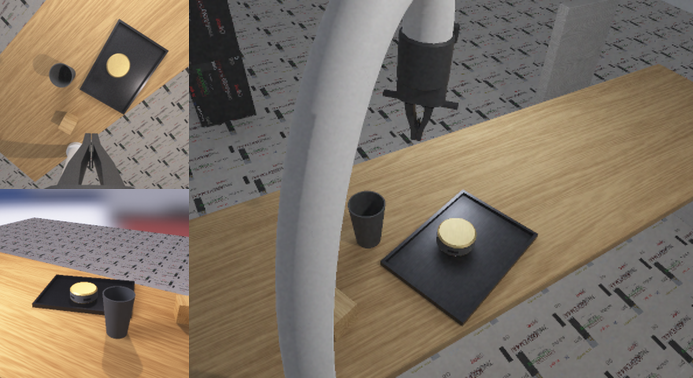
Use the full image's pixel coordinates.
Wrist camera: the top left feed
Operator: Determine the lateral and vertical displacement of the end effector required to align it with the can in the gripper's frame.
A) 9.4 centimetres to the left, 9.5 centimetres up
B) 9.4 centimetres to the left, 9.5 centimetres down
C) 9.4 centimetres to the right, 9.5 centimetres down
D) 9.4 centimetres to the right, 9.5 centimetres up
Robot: D
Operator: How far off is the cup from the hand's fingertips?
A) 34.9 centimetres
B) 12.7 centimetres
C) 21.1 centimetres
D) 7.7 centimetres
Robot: A
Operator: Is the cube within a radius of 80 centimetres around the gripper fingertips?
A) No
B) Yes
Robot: B
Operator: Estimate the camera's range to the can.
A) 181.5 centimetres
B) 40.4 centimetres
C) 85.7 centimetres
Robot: B
